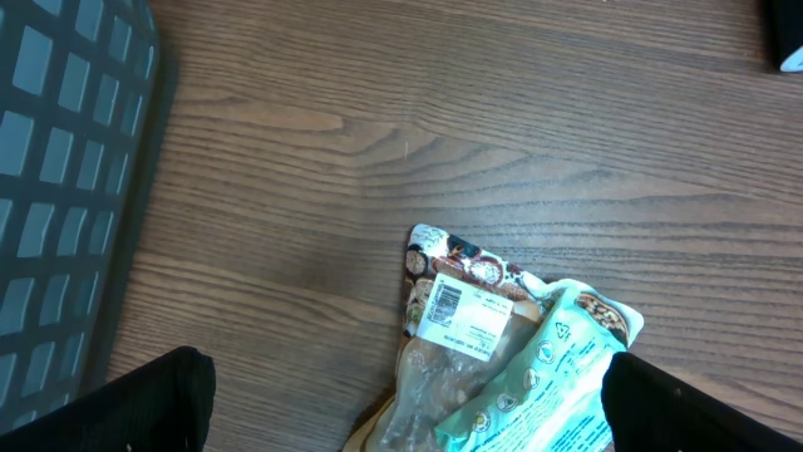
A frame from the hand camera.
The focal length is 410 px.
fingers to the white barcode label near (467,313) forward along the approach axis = 12 cm
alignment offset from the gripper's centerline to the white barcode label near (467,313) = Right by 4 cm; down by 8 cm
